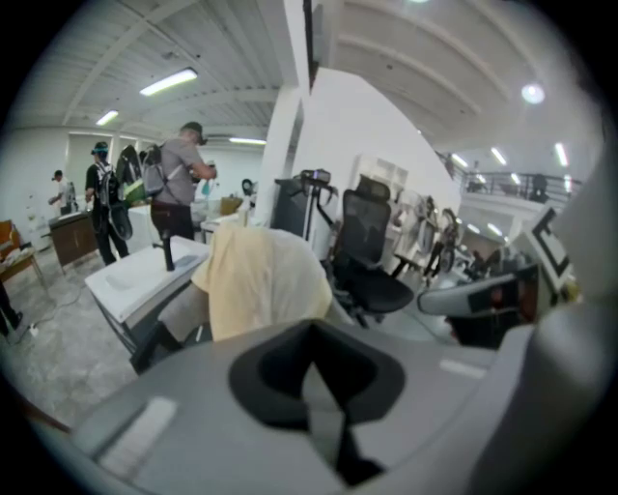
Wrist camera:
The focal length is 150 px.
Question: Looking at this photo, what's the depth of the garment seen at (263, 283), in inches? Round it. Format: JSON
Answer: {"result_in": 16}

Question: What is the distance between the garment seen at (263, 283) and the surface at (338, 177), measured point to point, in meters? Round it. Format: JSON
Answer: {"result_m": 2.64}

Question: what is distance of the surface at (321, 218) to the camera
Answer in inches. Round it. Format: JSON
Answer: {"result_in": 58}

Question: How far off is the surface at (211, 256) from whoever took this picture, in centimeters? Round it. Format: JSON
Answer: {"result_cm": 33}

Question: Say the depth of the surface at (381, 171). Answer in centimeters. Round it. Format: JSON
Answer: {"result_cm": 237}

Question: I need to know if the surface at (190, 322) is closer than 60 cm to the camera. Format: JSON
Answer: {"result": true}

